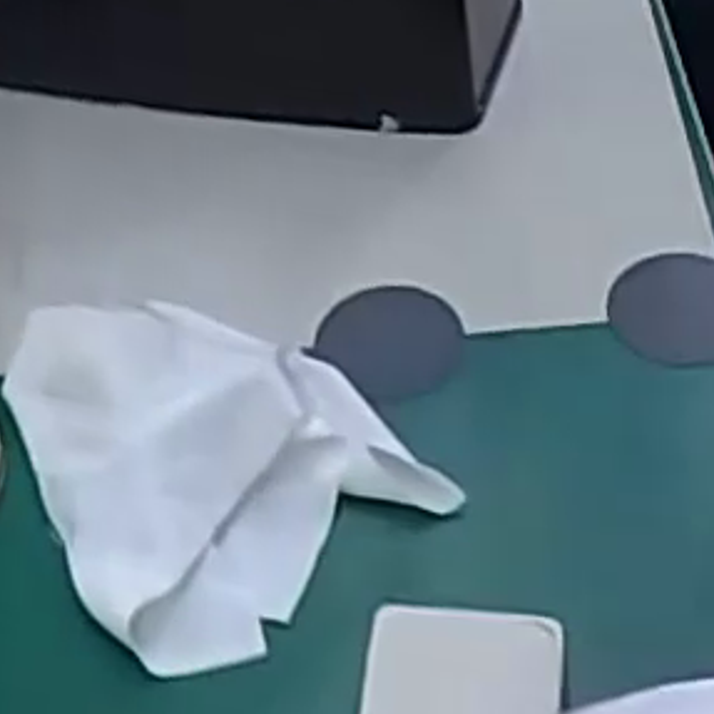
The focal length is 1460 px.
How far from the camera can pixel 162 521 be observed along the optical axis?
334mm

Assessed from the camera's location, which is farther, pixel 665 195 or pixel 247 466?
pixel 665 195

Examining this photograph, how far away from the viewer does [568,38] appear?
0.465m

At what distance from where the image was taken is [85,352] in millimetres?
367

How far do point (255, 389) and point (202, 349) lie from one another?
2.8 cm

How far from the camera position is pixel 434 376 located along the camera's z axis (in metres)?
0.371

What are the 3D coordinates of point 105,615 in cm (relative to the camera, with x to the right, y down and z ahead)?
(-5.6, 5.8, 32.4)

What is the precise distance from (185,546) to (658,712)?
0.201 m

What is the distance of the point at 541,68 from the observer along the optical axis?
45.0 cm

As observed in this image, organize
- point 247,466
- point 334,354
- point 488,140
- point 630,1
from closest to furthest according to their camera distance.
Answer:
point 247,466, point 334,354, point 488,140, point 630,1

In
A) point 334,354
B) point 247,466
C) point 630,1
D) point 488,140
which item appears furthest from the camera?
point 630,1

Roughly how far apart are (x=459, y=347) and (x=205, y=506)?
83 mm

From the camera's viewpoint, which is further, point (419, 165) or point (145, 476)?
point (419, 165)

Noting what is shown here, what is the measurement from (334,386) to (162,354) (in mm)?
43

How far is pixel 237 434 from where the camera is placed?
1.119 ft

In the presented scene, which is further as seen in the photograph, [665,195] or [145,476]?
[665,195]

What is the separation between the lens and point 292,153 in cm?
44.1

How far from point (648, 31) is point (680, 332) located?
13.6 cm

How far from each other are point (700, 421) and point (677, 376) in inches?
0.55

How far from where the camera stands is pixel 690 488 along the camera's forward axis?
13.65 inches

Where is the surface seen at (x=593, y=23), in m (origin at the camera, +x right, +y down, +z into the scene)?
(0.076, -0.107, 0.469)

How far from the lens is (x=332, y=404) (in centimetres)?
35.6

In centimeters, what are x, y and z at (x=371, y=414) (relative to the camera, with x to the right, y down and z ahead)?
(0.4, 1.4, 35.7)
